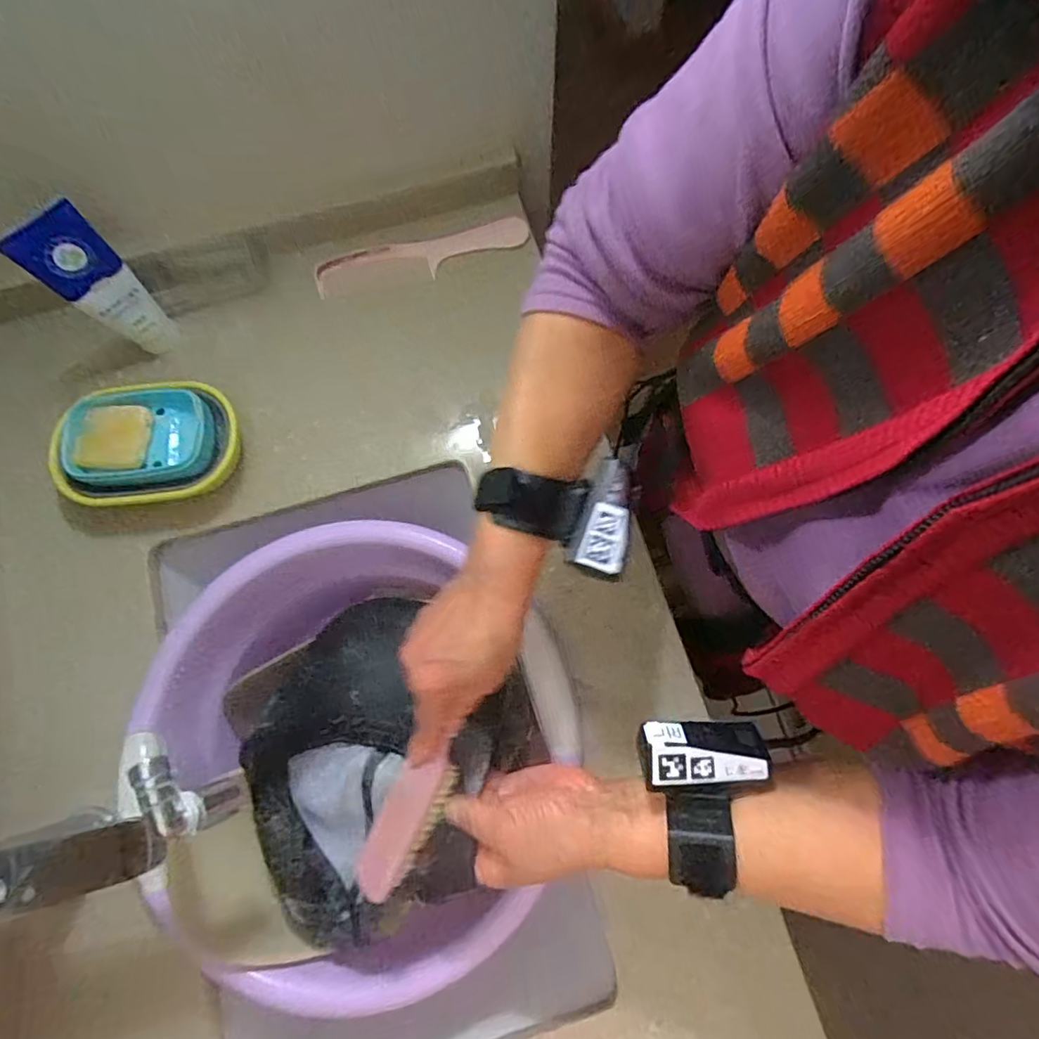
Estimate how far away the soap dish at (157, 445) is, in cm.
48.6
